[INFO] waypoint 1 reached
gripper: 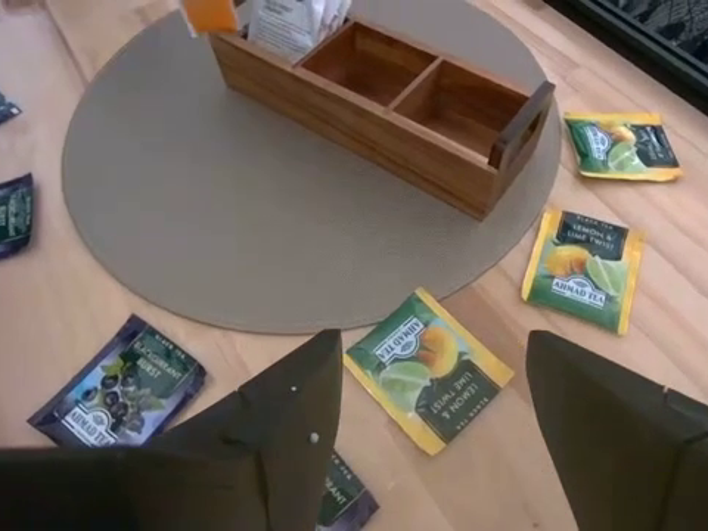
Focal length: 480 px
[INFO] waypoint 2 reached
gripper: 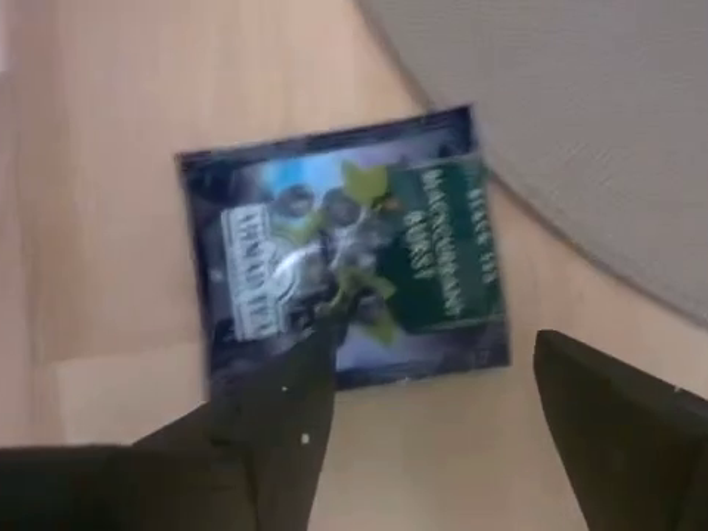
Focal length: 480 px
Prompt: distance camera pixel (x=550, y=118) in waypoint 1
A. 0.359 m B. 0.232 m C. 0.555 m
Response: A.

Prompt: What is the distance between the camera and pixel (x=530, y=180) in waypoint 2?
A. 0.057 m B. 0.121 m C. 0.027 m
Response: B.

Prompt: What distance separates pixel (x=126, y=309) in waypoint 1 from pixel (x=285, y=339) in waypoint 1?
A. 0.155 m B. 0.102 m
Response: B.

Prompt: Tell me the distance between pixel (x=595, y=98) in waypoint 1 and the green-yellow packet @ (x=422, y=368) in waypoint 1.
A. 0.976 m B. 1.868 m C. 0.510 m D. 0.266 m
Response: D.

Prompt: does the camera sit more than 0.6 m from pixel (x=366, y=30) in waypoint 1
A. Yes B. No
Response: B.

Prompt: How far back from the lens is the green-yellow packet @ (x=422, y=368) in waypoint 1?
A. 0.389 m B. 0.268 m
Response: B.

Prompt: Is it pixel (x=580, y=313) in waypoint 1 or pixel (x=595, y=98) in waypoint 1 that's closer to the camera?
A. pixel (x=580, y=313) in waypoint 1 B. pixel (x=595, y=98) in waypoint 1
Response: A.

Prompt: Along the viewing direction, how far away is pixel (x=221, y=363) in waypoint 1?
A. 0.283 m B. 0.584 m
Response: A.

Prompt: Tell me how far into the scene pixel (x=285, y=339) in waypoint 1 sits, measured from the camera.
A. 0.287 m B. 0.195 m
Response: A.

